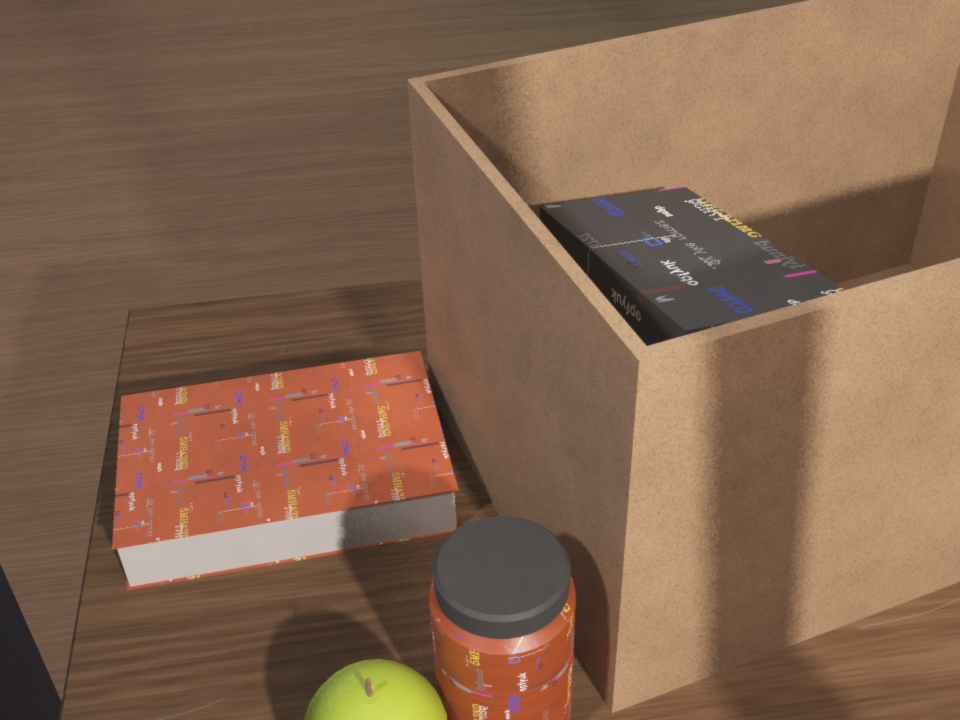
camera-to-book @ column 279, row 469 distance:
25.1 in
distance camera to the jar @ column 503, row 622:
18.1 in
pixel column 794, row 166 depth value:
28.8 in
